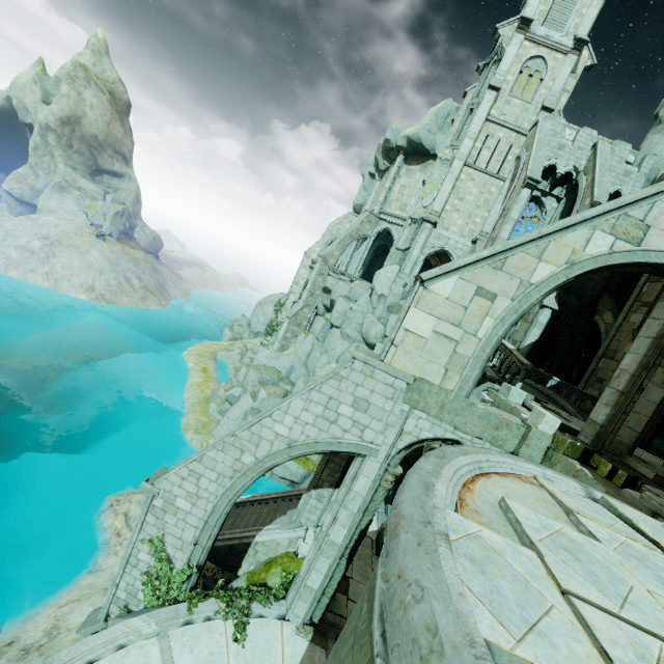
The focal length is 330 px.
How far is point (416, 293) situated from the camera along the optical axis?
28.4ft

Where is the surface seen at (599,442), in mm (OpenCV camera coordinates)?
(6343, 2623, 7883)

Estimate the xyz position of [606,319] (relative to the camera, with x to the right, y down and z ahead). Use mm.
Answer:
(19269, -911, 23312)

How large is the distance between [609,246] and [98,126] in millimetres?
65926

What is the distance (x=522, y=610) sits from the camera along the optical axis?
5.43 feet

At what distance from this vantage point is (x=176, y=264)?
74000mm

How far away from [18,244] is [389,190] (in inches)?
1664

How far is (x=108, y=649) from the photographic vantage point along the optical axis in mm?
7023

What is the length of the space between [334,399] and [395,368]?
1732 mm

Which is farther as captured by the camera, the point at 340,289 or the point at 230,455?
the point at 340,289

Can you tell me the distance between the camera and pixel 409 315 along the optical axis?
315 inches

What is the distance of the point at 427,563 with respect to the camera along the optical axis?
166cm

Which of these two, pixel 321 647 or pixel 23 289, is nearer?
pixel 321 647

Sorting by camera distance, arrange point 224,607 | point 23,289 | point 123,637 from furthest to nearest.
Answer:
point 23,289
point 224,607
point 123,637

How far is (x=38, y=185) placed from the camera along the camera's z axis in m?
47.8

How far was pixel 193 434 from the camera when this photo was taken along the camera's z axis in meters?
23.4

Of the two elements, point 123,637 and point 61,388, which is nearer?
point 123,637

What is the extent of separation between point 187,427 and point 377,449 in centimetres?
1973

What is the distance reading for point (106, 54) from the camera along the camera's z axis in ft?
166

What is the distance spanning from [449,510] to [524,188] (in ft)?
75.5

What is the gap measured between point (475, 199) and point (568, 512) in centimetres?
2693

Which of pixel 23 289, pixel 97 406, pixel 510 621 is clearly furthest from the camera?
pixel 23 289

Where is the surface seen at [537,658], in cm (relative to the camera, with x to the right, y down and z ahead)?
(88, 139, 142)
